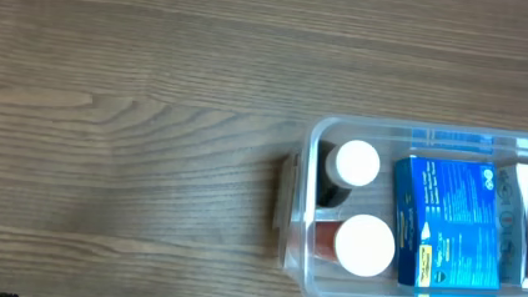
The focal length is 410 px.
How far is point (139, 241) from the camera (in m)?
0.348
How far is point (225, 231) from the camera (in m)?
0.359
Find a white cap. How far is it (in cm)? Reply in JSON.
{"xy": [363, 238], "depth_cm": 22.9}
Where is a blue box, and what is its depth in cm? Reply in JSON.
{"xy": [446, 217], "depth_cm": 34.7}
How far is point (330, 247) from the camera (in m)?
0.243
